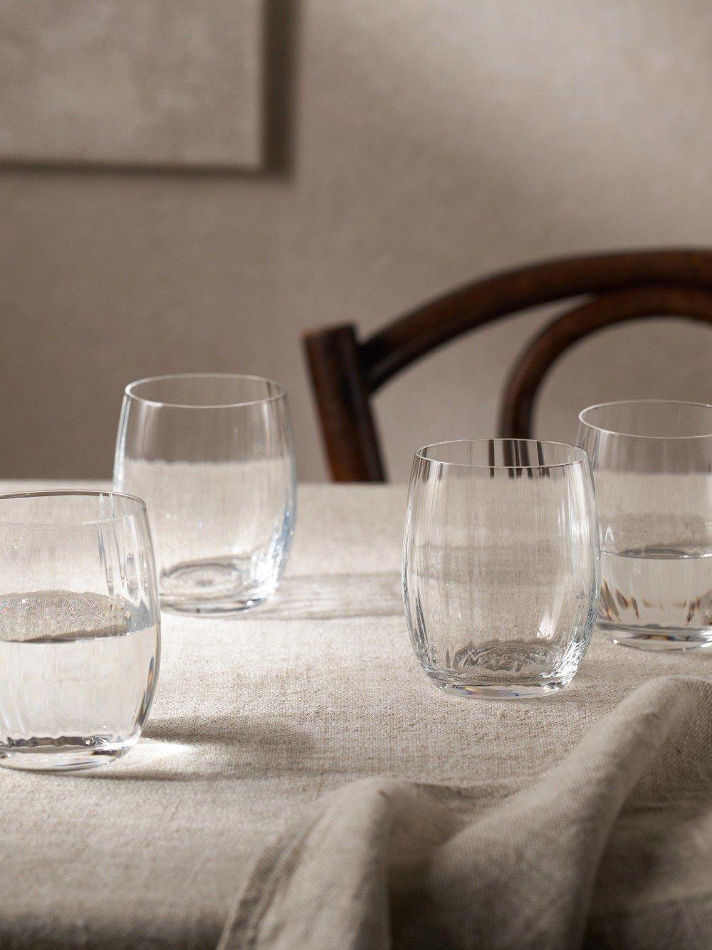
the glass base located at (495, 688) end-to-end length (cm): 5
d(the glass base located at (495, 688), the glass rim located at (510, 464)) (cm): 9
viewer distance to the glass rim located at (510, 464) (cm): 73
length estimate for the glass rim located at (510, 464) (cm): 7
